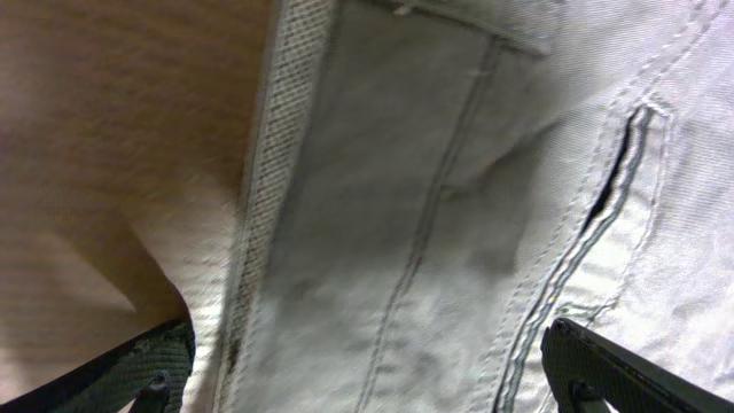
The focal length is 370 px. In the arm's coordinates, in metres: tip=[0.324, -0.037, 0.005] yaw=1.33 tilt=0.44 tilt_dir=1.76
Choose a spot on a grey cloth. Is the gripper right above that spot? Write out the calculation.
Grey cloth: pixel (510, 201)
Spot straight below the gripper: (347, 312)
Offset right in the picture ≈ 0.051 m
Offset up in the picture ≈ 0.030 m
Picture right, in the arm's axes = (cos(yaw), sin(yaw)) = (cos(1.33), sin(1.33)) = (0.238, 0.971)
Picture up, in the arm's axes = (-sin(yaw), cos(yaw)) = (-0.971, 0.238)
Move = offset right × picture right + offset up × picture up = 0.051 × (0.238, 0.971) + 0.030 × (-0.971, 0.238) = (-0.017, 0.057) m
New position = tip + move = (0.324, -0.037) + (-0.017, 0.057) = (0.307, 0.020) m
Length of the move = √((-0.017)² + 0.057²) = 0.059 m
Lined up (within 0.02 m)? 0.059 ≥ 0.02, so no
